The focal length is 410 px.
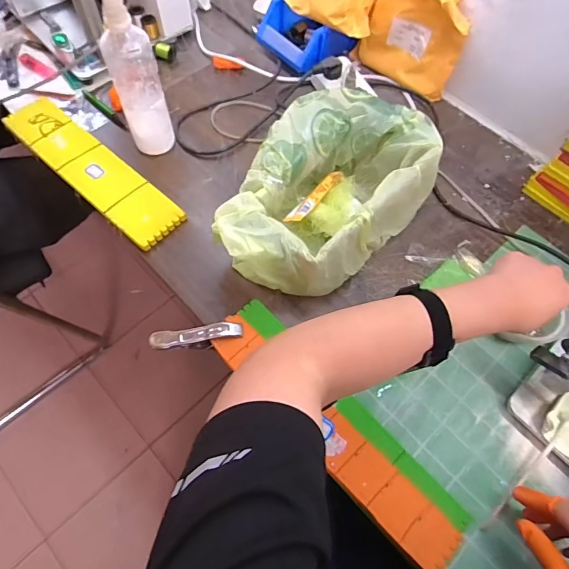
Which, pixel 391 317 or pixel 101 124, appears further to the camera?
pixel 101 124

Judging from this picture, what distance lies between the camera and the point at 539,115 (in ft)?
2.088

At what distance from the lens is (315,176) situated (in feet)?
1.934

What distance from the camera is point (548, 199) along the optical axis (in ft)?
2.004

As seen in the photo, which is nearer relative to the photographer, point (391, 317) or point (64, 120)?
point (391, 317)

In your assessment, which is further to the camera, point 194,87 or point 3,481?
point 3,481

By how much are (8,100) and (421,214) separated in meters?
0.696

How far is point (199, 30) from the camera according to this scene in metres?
0.768

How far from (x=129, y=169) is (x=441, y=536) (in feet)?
2.028

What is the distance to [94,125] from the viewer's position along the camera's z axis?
25.85 inches

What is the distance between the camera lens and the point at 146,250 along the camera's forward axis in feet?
1.868

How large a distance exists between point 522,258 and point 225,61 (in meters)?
0.575

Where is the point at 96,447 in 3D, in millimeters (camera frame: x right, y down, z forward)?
(-484, 420, 1056)

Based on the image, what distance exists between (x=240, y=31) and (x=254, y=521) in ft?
2.738

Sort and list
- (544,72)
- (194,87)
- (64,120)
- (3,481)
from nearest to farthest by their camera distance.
(544,72) < (64,120) < (194,87) < (3,481)

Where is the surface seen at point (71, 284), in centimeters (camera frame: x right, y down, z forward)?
(-66.0, 0.1, 127.3)

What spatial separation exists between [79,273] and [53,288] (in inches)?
3.38

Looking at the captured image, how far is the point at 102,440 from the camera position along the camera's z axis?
1.061 m

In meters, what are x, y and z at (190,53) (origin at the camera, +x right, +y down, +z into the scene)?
(-0.172, -0.421, 0.749)

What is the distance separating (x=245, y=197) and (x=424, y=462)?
37.5 centimetres

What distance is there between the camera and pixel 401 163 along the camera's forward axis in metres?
0.546

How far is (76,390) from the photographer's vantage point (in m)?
1.096

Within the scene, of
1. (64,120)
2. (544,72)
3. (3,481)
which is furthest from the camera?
(3,481)
